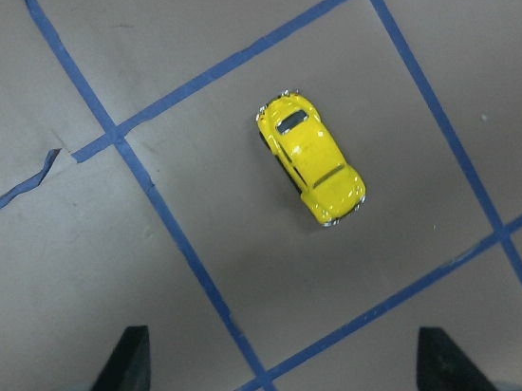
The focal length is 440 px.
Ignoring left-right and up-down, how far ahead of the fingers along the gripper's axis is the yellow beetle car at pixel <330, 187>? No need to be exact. roughly 18 centimetres
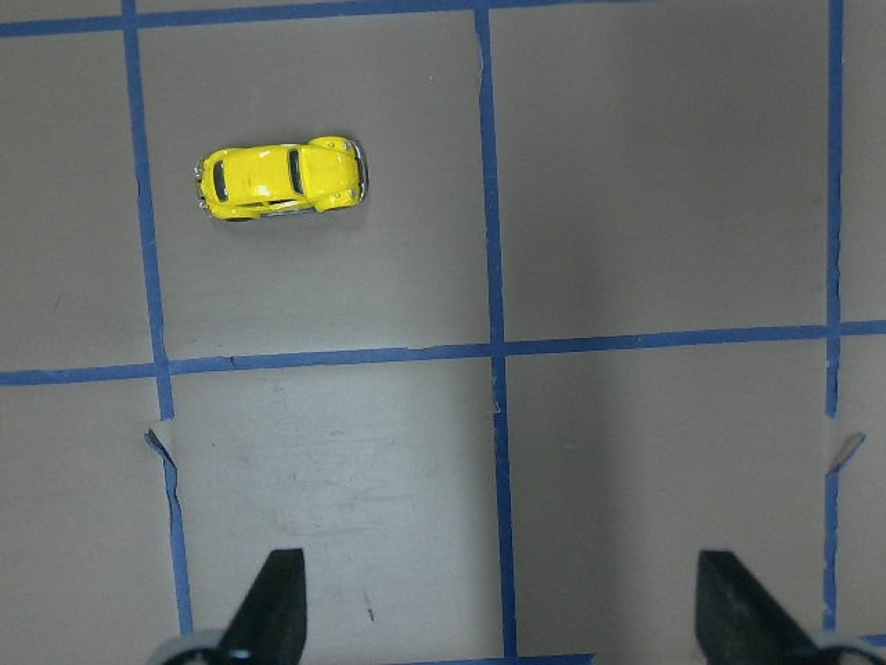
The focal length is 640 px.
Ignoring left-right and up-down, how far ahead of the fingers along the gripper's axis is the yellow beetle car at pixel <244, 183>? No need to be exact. roughly 27 centimetres
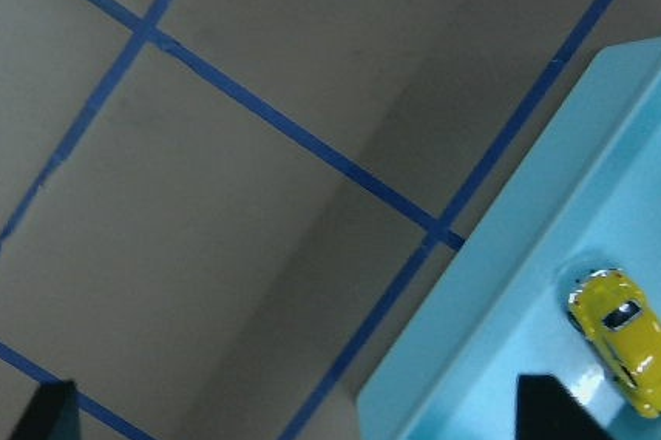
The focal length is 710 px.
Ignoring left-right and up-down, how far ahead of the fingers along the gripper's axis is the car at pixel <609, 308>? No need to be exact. roughly 29 centimetres
